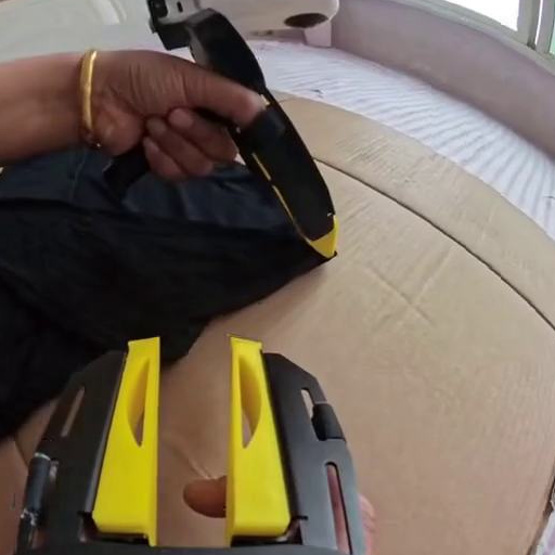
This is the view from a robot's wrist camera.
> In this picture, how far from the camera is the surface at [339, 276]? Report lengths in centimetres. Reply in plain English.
The surface at [339, 276] appears at a camera distance of 41.4 cm.
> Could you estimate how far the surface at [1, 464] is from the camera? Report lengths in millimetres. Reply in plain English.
The camera is separated from the surface at [1, 464] by 172 mm.
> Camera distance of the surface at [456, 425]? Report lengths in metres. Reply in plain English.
Seen from the camera, the surface at [456, 425] lies at a depth of 0.300 m.
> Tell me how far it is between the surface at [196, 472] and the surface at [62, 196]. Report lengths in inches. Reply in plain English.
Measured point to point, the surface at [196, 472] and the surface at [62, 196] are 20.0 in apart.
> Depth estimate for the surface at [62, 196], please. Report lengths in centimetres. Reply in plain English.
The estimated depth of the surface at [62, 196] from the camera is 45.3 cm.
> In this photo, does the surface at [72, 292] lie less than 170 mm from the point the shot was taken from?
Nope
